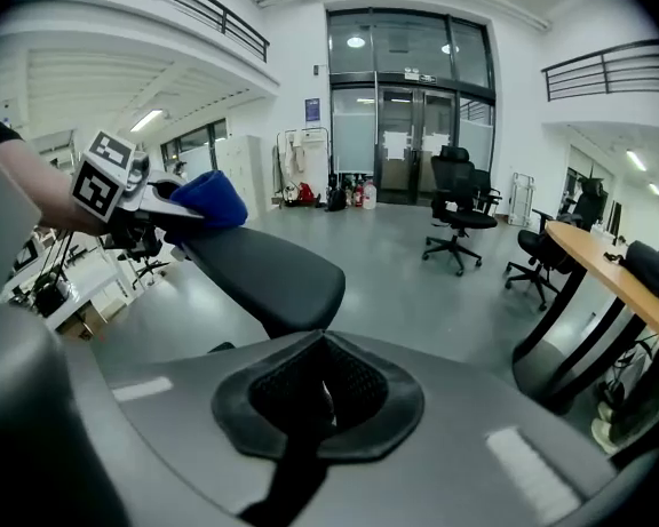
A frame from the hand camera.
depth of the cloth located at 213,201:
0.21 metres.
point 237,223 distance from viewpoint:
0.25 metres.
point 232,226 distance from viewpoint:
0.24 metres.
